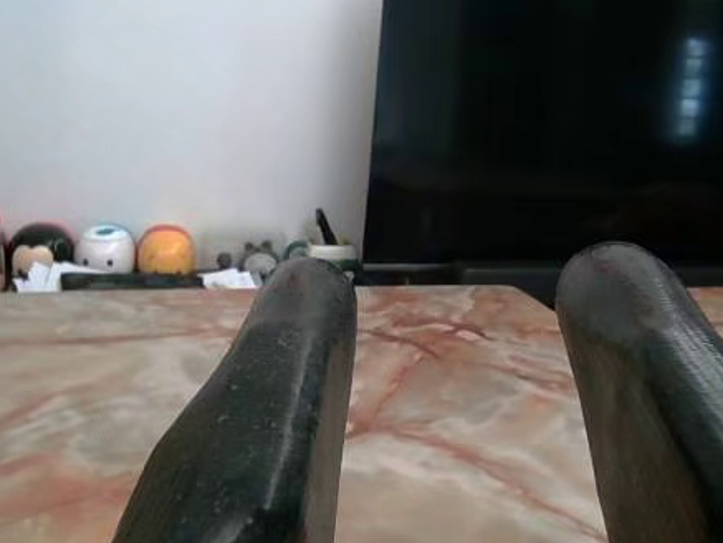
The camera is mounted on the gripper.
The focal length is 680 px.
1. how far away is pixel 568,269 from the camera in this shot
Tell me briefly.
Somewhere near 10.7 cm.
2. Is pixel 293,235 nearer the camera than pixel 86,376, or is it the reverse? Tell me briefly.
Pixel 86,376 is in front.
3. Estimate, in the real 3D scene, the distance from pixel 568,269 to pixel 86,376. Tell me briefly.
I get 52.1 cm.
4. Tell me by how much pixel 22,272 is farther from the camera than pixel 159,474. Tell me briefly.
110.6 cm, approximately.
5. How far away does pixel 315,376 sit from the point where this was shot? Tell me briefly.
7.1 cm.
